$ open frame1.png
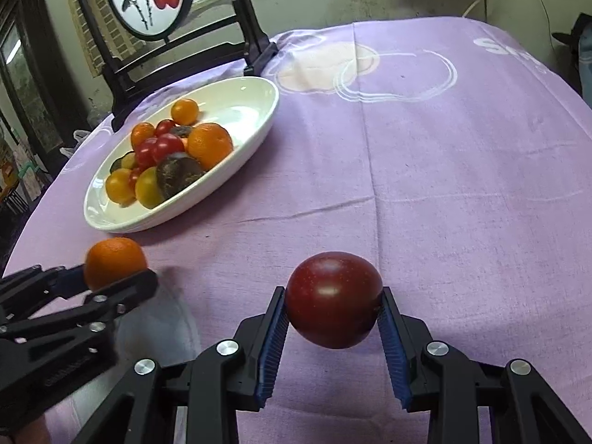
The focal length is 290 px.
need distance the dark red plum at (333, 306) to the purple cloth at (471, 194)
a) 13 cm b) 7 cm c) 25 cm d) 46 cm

a

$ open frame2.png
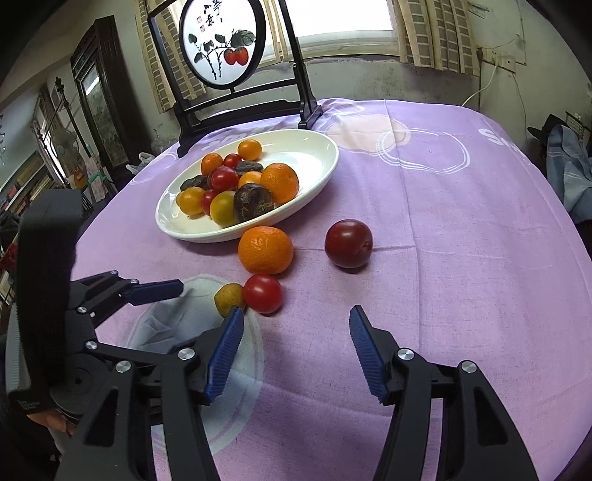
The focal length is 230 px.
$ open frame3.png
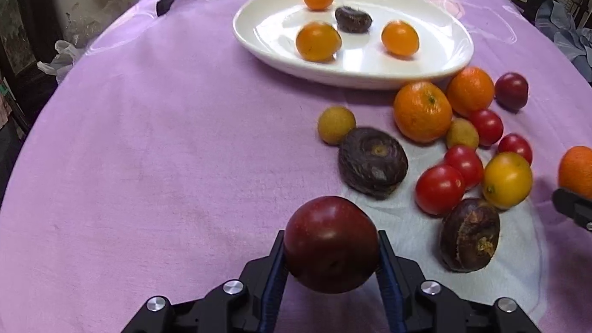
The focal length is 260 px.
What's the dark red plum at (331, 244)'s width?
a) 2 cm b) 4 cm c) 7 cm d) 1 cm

b

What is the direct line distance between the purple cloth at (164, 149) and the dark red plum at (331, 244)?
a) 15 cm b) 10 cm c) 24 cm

a

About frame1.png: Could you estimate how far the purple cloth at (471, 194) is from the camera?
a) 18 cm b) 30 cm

a

